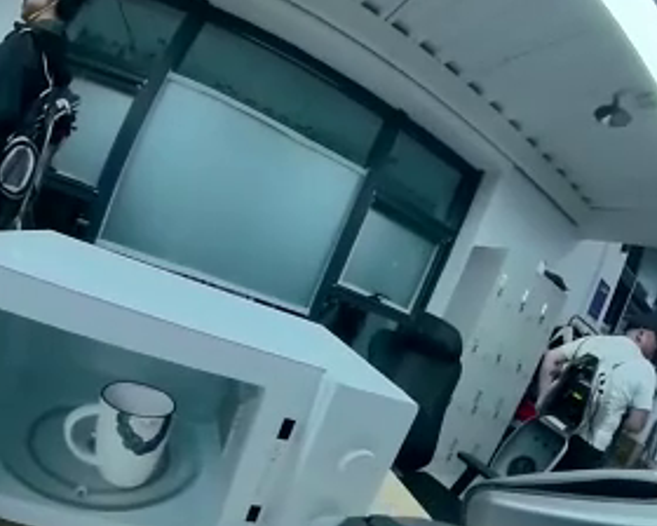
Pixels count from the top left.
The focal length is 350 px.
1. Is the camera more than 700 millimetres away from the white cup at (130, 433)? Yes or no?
No
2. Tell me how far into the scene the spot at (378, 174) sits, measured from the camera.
285.2 centimetres
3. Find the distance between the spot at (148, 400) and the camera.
34.5 centimetres
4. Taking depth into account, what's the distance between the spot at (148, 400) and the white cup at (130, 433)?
5.5 centimetres
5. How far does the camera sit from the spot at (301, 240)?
268.8 centimetres
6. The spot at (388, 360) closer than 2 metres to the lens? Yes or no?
Yes
